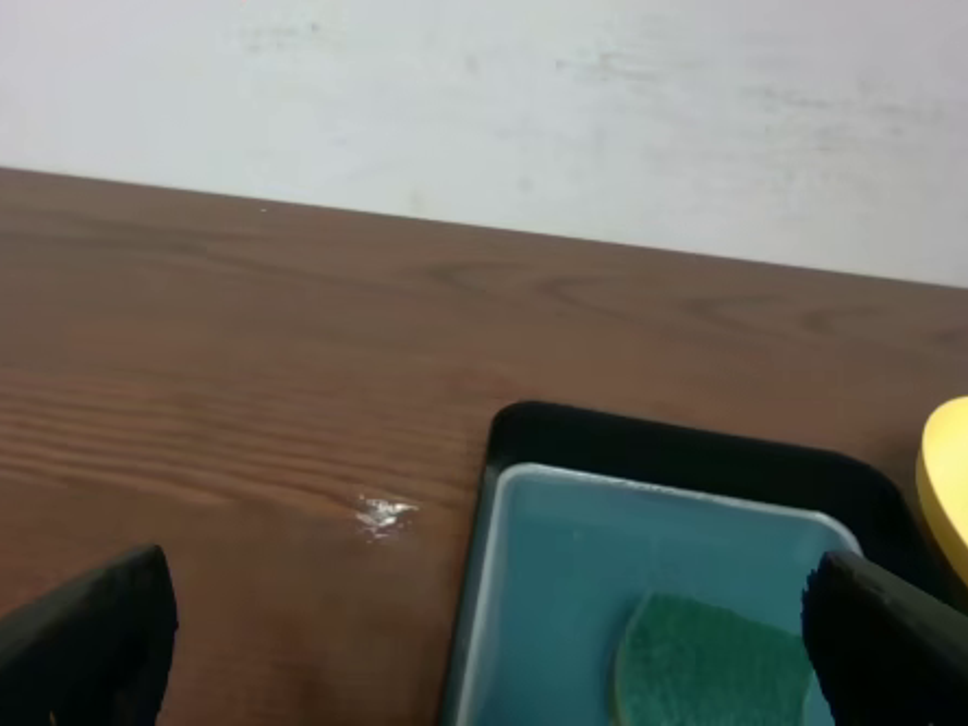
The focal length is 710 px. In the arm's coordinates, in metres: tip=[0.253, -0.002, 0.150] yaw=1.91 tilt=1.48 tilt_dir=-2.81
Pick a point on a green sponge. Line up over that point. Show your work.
Green sponge: at (711, 670)
Going straight down, the gripper lands: below the picture
Gap right in the picture: about 0.098 m
Gap up in the picture: about 0.088 m
Picture right, in the arm's axes = (cos(yaw), sin(yaw)) = (cos(1.91), sin(1.91)) = (-0.333, 0.943)
Picture up, in the arm's axes = (-sin(yaw), cos(yaw)) = (-0.943, -0.333)
Move = gap right * picture right + gap up * picture up = 0.098 * (-0.333, 0.943) + 0.088 * (-0.943, -0.333) = (-0.116, 0.063) m
Goal = tip + move = (0.253, -0.002) + (-0.116, 0.063) = (0.137, 0.061) m
Distance to move = sqrt((-0.116)^2 + 0.063^2) = 0.132 m
Already lined up (within 0.02 m)? 0.132 >= 0.02, so no
